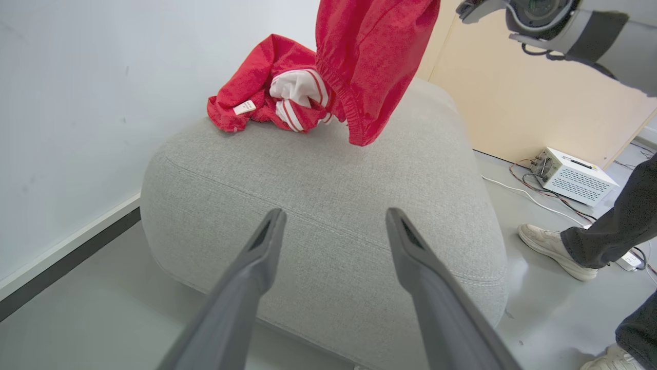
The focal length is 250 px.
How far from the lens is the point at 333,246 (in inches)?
11.85

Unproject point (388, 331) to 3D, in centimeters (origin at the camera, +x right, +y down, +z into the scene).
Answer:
(7.7, 17.3, 31.8)

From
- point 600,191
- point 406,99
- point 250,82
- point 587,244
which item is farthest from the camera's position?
point 600,191

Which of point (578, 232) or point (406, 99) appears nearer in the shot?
point (406, 99)

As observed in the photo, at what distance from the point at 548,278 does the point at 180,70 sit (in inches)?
47.38

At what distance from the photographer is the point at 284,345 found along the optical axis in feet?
1.566

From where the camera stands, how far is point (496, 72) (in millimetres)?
1203

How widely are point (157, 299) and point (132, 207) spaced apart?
9.29 inches

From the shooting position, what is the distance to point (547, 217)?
1052 mm

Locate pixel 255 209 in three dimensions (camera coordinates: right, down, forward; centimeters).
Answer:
(-9.0, 1.6, 31.2)

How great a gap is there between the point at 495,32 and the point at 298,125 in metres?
1.283

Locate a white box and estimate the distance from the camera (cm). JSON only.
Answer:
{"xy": [575, 174], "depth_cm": 114.0}

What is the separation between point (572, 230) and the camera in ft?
2.502

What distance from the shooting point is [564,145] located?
4.186 feet

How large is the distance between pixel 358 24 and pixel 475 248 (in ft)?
0.952

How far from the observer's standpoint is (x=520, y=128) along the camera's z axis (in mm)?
1304

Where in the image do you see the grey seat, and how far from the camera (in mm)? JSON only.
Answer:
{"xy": [328, 174], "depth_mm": 342}

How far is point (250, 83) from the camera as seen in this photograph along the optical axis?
0.389m

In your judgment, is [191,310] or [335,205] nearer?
[335,205]
